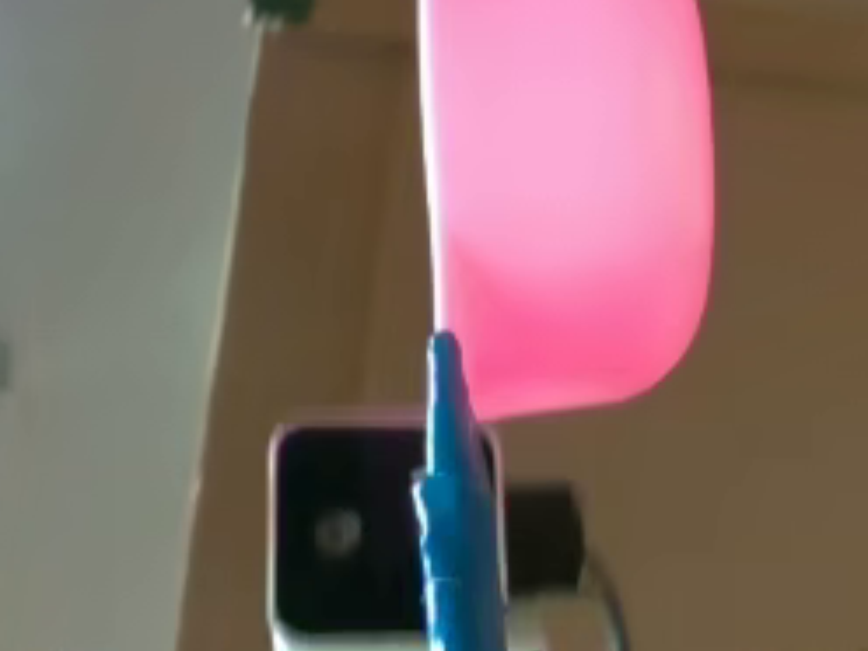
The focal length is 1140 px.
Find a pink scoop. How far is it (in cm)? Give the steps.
Pixel: (561, 36)
Endpoints: (428, 152), (707, 137)
Span in the image = √((707 - 428)² + (152 - 137)²) = 279 px
Physical span ≈ 3.3 cm
Depth = focal length × physical span / span in the image = 1140 × 3.3 / 279 = 13.5 cm
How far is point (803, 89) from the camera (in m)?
0.883
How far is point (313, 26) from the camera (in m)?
0.967
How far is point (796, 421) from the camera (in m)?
0.854
